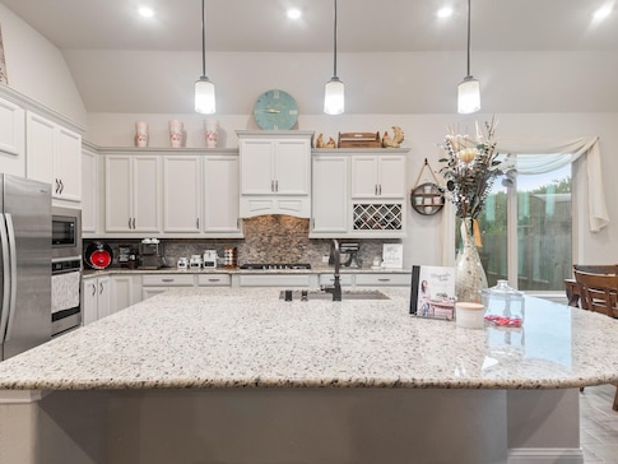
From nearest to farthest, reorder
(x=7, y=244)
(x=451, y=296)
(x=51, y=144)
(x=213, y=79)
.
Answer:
1. (x=451, y=296)
2. (x=7, y=244)
3. (x=51, y=144)
4. (x=213, y=79)

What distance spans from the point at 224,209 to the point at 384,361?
355 cm

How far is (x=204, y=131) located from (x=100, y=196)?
1.48 meters

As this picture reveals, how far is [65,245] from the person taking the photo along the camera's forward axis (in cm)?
313

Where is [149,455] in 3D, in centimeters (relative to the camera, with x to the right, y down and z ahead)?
(-57, 80, 130)

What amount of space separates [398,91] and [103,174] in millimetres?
3696

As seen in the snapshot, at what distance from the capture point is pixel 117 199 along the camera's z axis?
4284 millimetres

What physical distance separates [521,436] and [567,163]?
3987 mm

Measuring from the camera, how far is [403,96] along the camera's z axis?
4495mm

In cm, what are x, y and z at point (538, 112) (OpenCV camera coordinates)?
(287, -150, 470)

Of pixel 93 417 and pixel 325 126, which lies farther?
pixel 325 126

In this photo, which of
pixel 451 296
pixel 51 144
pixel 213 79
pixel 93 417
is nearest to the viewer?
pixel 93 417

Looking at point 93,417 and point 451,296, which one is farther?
point 451,296

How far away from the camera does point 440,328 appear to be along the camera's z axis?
5.02 feet

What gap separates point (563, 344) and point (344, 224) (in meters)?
3.16

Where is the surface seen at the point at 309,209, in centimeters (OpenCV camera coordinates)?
(-1, -27, 432)

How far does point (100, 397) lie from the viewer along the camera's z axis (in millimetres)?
1264

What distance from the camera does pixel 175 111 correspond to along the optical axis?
4.51 m

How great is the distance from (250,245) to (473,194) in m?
3.34

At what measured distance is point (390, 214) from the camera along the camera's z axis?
175 inches

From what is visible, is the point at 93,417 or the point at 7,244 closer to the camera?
the point at 93,417

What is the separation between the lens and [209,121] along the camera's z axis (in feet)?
14.5

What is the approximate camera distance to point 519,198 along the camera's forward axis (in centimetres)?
495
